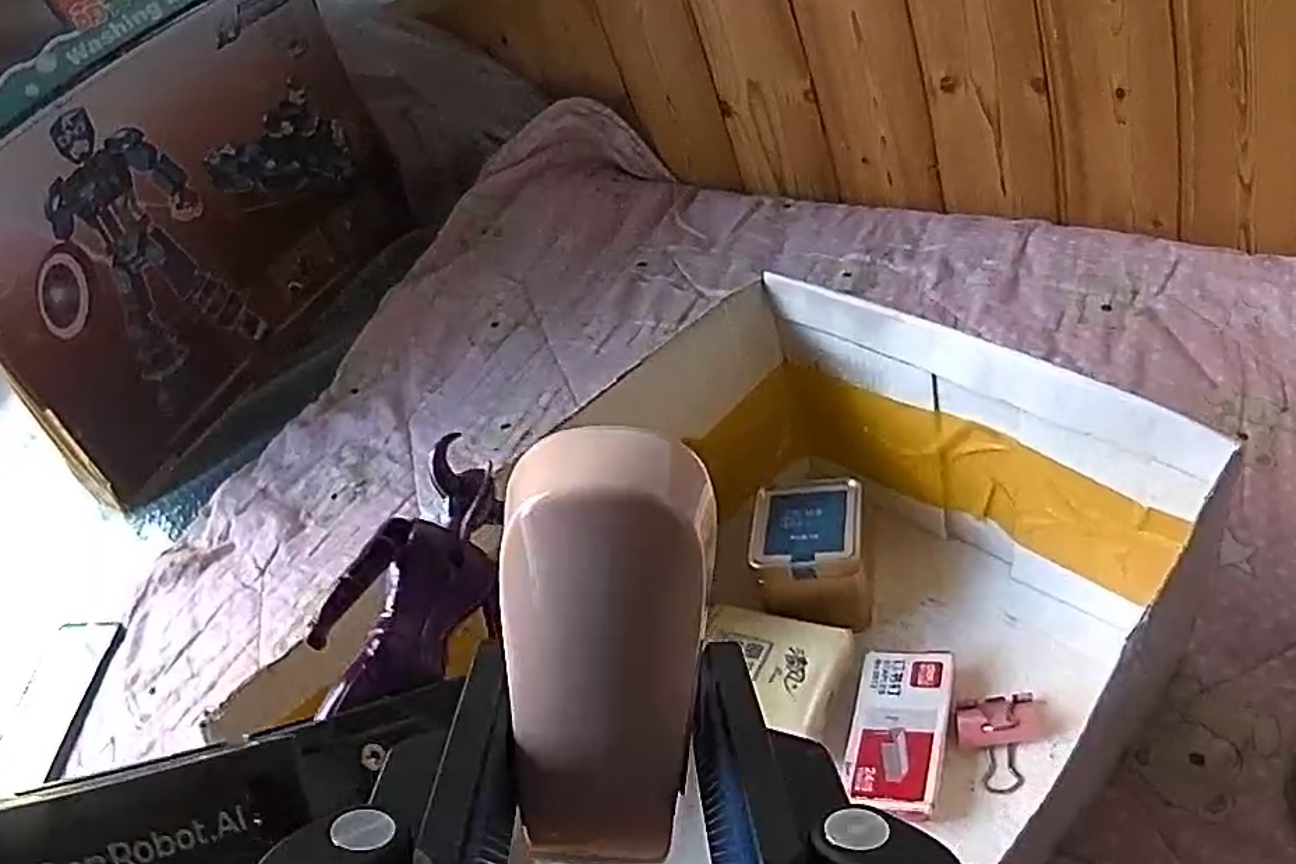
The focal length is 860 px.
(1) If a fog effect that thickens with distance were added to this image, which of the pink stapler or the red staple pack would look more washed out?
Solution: the red staple pack
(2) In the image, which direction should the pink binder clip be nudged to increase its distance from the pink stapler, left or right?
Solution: right
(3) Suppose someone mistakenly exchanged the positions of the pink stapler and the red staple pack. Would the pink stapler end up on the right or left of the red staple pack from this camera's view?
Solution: right
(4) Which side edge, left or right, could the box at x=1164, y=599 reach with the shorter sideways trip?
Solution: right
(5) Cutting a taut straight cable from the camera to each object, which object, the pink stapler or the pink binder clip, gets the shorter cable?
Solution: the pink stapler
